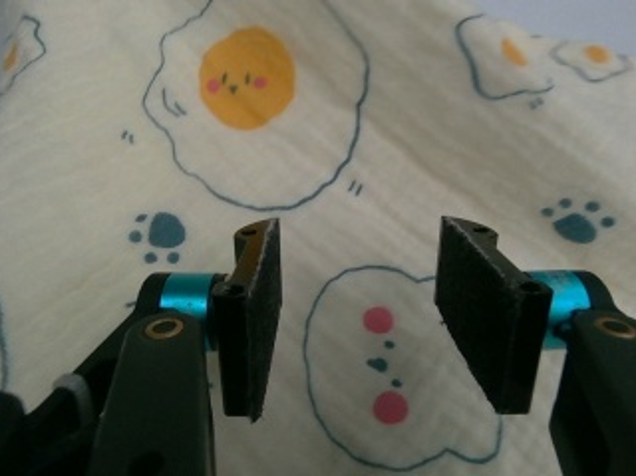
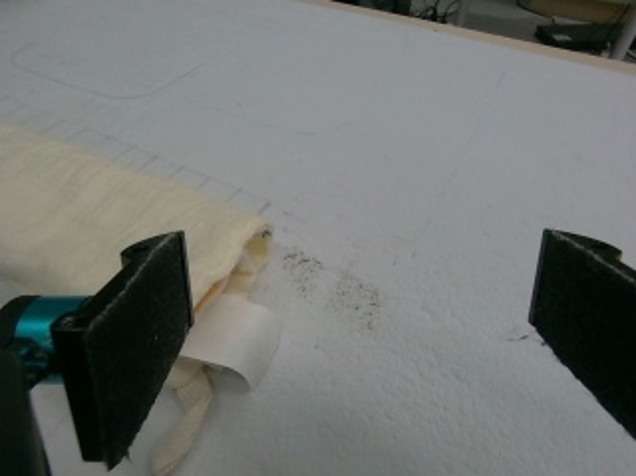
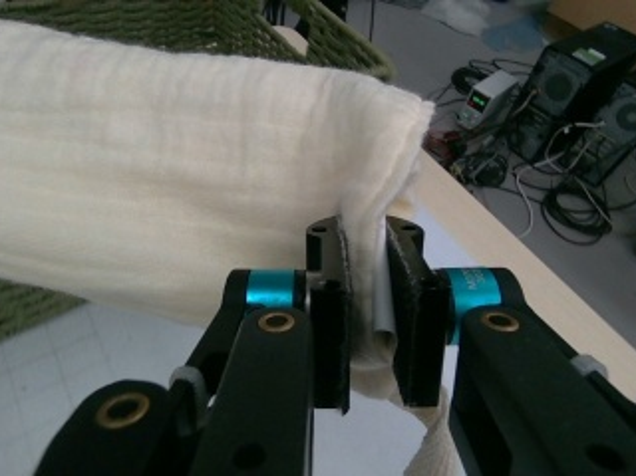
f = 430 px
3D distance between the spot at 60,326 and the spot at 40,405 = 4.7 centimeters
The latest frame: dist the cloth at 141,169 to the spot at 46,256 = 4.4 centimeters
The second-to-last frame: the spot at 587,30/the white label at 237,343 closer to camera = the white label at 237,343
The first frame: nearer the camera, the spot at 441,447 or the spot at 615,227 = the spot at 441,447
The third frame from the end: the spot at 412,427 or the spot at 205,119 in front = the spot at 412,427
